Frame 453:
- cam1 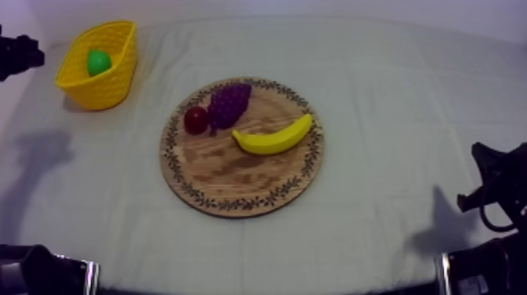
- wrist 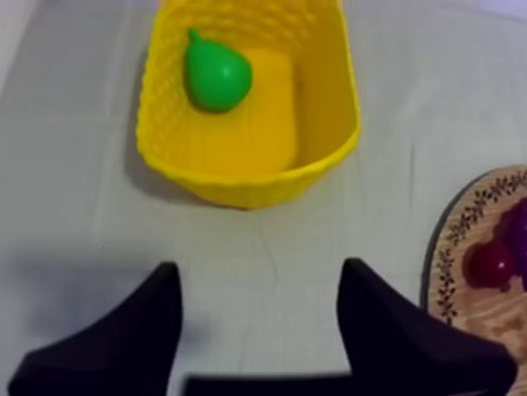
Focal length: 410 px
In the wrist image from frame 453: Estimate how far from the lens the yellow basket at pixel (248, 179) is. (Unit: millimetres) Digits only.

314

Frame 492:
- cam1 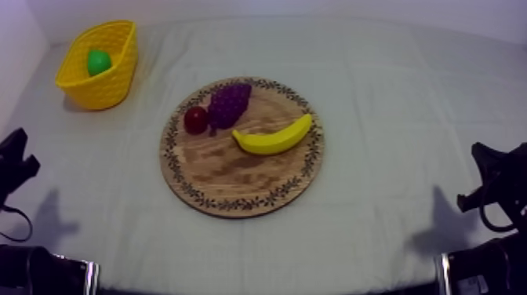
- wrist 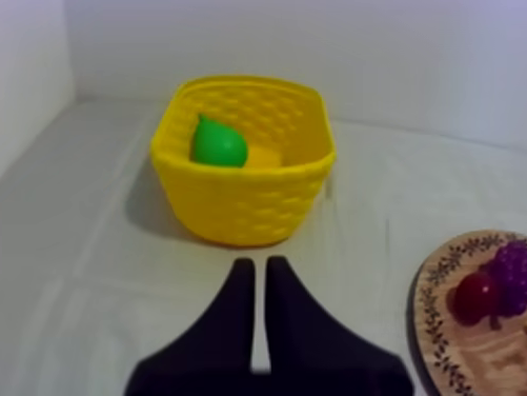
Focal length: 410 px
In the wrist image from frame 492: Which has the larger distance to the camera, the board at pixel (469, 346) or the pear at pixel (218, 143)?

pear

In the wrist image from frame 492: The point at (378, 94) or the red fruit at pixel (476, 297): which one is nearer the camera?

red fruit at pixel (476, 297)

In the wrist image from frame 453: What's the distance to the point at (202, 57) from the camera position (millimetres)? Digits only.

408

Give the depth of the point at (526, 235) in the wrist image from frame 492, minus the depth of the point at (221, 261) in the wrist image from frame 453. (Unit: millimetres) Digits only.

92

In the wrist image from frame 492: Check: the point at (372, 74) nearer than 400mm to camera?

No

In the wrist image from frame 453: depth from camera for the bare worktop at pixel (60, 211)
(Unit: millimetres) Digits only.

422

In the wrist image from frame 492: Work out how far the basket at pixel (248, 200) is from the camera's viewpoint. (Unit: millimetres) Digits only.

397

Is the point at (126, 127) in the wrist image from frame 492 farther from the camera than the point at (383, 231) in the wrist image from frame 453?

Yes

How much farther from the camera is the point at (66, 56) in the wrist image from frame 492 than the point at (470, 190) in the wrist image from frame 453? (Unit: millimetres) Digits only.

249

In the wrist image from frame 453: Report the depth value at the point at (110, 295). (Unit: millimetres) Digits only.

395

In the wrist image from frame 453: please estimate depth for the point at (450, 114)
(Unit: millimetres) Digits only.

479

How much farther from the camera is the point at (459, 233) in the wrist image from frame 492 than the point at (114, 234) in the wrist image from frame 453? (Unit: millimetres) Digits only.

91

